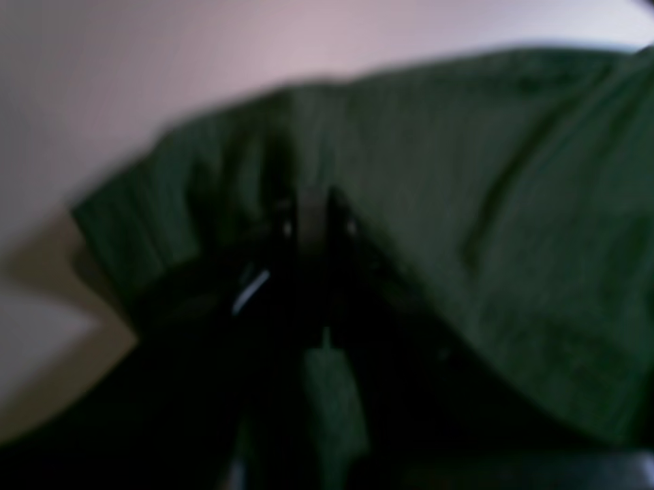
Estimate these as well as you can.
Could you estimate how far the spot at <76, 224> is from the camera?
Answer:
11 cm
I'd like the distance from the camera to the spot at <13, 158>.
Answer:
12 cm
So how far away from us is the spot at <87, 88> in this picture?
Answer:
13 cm
what is distance of the spot at <245, 40> to the camera
Answer:
15 cm
depth from camera for the spot at <101, 324>
Answer:
11 cm
Please report the distance between the lens and the spot at <7, 347>.
Answer:
10 cm
For this image, determine the depth of the spot at <65, 211>.
Answer:
12 cm
How far does the spot at <245, 40> sit from the spot at <65, 211>?
Answer:
9 cm
